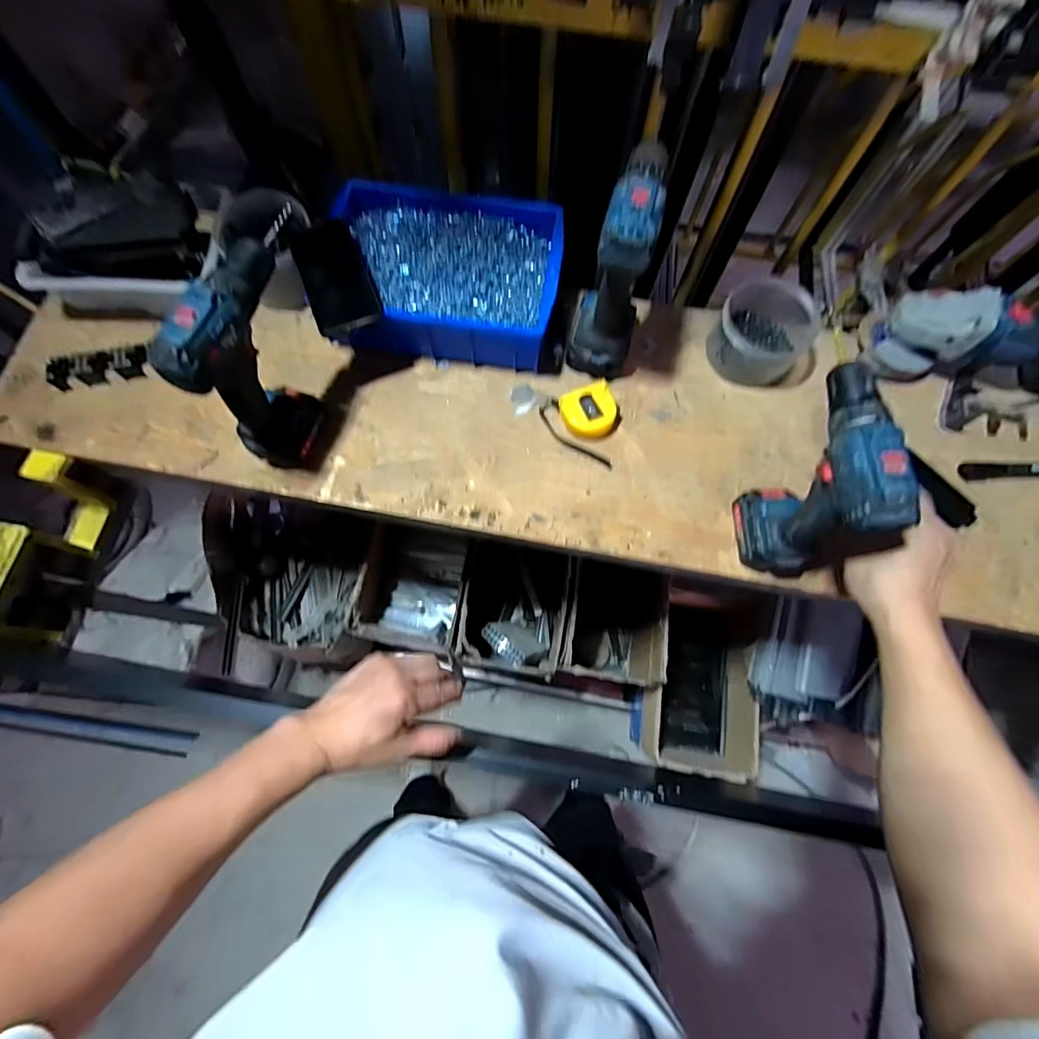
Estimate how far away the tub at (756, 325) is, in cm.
64.4
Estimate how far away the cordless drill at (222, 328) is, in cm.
53.1
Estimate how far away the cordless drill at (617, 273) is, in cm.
56.5
